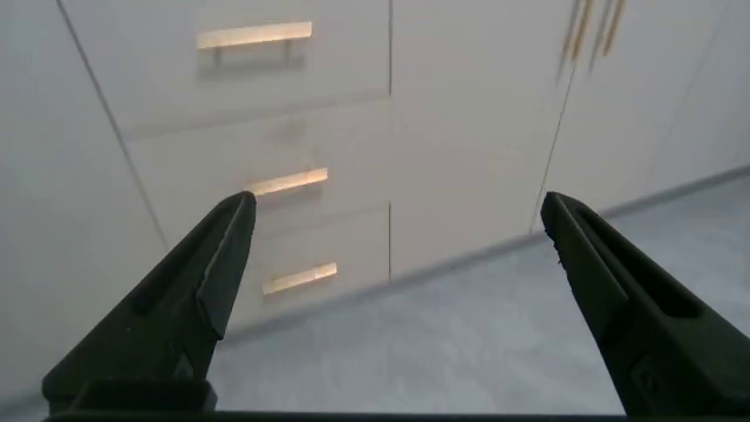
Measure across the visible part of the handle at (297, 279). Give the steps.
Actual size ≈ 14.6 cm
Endpoints: (263, 289), (336, 268)
Size in pixels = √((336 − 263)² + (289 − 268)²) = 76 px
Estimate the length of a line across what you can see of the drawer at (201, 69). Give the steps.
Actual size ≈ 38.1 cm
Endpoints: (91, 69), (387, 69)
Size in pixels = 387 − 91 = 296 px
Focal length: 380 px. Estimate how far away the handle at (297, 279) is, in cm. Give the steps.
Distance from the camera = focal length × actual size ÷ size in pixels = 380 × 14.6 ÷ 76 = 73.0 cm
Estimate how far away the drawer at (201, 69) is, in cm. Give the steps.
Distance from the camera = focal length × actual size ÷ size in pixels = 380 × 38.1 ÷ 296 = 48.9 cm
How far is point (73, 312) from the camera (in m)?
0.597
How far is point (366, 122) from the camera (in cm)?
62.7
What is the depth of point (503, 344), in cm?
82.4
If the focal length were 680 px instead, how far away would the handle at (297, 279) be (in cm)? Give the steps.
Distance from the camera = focal length × actual size ÷ size in pixels = 680 × 14.6 ÷ 76 = 130.6 cm
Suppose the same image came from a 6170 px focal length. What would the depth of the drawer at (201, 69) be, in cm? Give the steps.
Distance from the camera = focal length × actual size ÷ size in pixels = 6170 × 38.1 ÷ 296 = 794.2 cm
